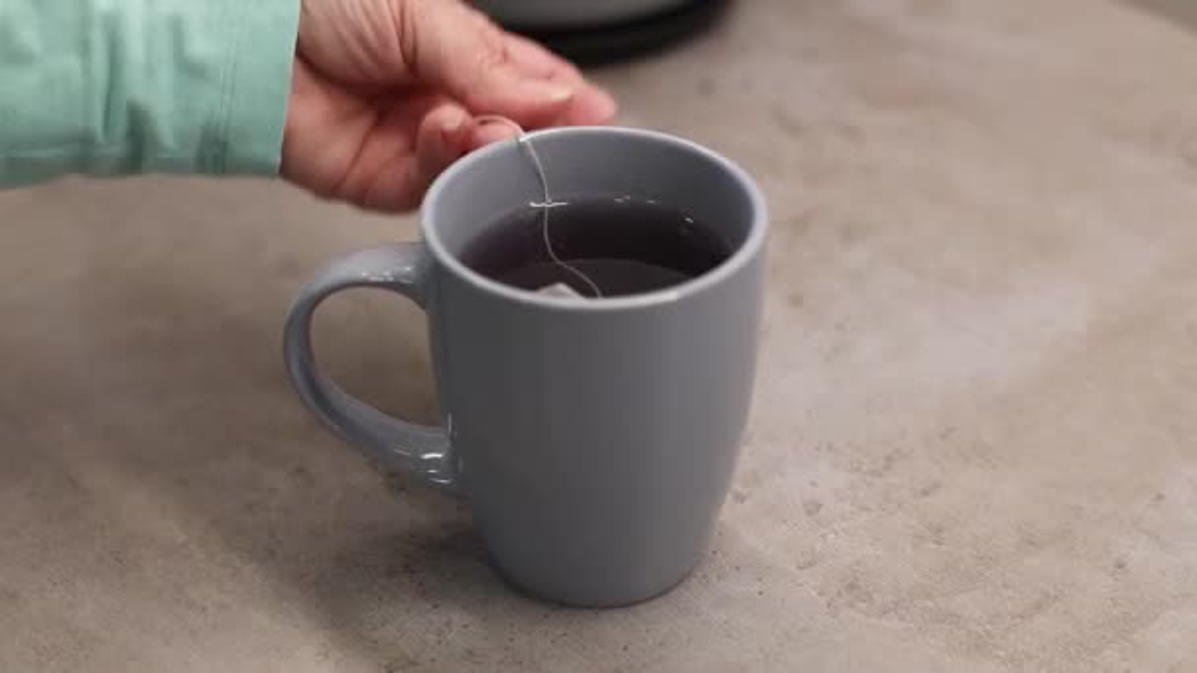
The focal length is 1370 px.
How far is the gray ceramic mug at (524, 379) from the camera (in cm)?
43.9
